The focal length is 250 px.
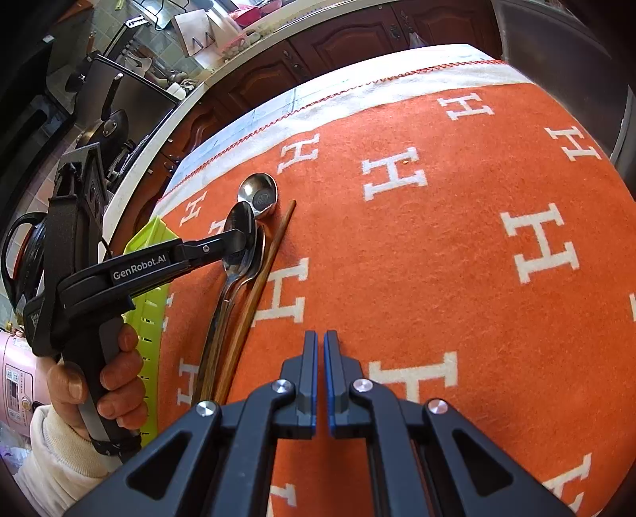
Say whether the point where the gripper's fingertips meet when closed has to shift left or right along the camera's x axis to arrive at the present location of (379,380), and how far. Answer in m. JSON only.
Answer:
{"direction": "right", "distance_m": 0.029}

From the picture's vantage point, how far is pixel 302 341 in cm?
14.2

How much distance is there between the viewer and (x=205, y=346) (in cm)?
17.2

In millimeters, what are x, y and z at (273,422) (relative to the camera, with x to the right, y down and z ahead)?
(-14, 47, 66)

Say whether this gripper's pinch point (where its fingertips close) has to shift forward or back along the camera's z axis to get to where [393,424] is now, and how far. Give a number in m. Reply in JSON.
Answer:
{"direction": "back", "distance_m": 0.071}

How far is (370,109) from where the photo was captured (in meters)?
0.206

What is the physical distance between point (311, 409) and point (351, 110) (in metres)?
0.268

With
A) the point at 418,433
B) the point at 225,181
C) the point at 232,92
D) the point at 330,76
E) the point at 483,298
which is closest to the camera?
the point at 418,433

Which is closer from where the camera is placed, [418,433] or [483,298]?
[418,433]

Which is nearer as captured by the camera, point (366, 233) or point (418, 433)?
point (418, 433)

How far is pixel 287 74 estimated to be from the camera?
638 mm

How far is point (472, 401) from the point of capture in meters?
0.086

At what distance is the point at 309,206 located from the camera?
18.5 cm

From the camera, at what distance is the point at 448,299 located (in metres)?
0.112

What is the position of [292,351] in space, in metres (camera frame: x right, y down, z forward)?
(-0.016, 0.047, 0.142)

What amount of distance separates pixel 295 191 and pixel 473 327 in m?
0.170

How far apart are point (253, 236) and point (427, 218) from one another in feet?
0.411

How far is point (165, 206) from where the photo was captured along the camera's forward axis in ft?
1.229

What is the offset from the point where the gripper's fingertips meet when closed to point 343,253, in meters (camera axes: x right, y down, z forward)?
(0.014, -0.049, 0.024)

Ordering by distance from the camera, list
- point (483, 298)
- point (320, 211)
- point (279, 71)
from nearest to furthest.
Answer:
point (483, 298), point (320, 211), point (279, 71)

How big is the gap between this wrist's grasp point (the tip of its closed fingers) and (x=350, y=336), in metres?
0.016

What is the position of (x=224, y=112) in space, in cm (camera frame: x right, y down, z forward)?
(-36.6, -62.6, 74.1)

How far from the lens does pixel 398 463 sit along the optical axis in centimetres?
4.4

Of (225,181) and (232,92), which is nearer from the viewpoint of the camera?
(225,181)

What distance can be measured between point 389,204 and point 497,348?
109 mm

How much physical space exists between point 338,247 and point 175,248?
0.358ft

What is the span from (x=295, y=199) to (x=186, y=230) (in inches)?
6.82
